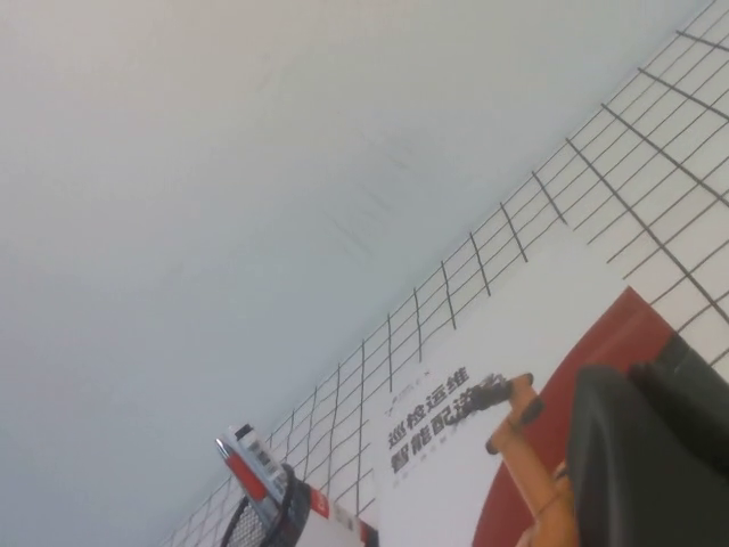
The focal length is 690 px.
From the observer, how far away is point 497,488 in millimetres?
343

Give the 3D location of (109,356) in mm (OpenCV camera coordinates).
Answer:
(-291, 89, 822)

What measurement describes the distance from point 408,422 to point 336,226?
32.7 cm

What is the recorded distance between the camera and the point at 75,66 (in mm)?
656

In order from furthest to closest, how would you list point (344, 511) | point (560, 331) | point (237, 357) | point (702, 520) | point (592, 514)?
point (237, 357) > point (344, 511) > point (560, 331) > point (592, 514) > point (702, 520)

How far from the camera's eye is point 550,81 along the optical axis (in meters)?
0.66

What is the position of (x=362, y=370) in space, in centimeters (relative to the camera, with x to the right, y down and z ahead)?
(0.8, 9.8, 75.2)

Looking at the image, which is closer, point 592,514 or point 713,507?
point 713,507

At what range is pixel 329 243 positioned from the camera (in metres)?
0.75

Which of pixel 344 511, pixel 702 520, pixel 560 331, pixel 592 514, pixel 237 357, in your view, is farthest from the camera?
pixel 237 357

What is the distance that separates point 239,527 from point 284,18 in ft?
1.45

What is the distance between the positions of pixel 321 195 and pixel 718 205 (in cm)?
39.0

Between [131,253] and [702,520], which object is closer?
[702,520]

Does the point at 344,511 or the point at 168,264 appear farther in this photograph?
the point at 168,264

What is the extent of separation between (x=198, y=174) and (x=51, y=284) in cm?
22.1

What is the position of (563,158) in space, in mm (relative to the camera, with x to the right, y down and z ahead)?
(202, -119, 671)

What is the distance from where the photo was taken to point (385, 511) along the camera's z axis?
16.39 inches

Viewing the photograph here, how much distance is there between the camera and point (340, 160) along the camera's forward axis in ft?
2.30

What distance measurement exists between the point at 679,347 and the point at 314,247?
0.49 metres

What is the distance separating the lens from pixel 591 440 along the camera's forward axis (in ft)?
0.35

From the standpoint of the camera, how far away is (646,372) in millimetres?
110

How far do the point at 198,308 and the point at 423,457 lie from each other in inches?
17.38

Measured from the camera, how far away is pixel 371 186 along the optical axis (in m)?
0.72
